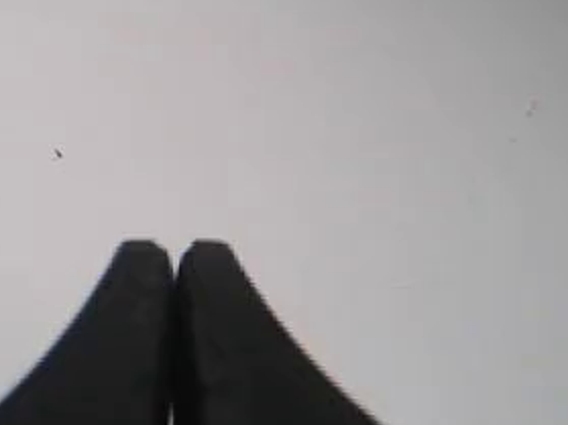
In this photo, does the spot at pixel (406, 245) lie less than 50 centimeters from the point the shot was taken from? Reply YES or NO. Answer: YES
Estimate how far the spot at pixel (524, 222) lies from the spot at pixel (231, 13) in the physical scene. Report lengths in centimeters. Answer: 18.2 centimeters
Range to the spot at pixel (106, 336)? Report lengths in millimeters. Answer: 91 millimeters
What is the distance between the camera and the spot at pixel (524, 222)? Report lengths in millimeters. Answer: 389 millimeters
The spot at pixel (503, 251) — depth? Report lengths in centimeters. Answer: 37.6 centimeters
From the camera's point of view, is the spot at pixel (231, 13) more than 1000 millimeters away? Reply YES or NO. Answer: NO
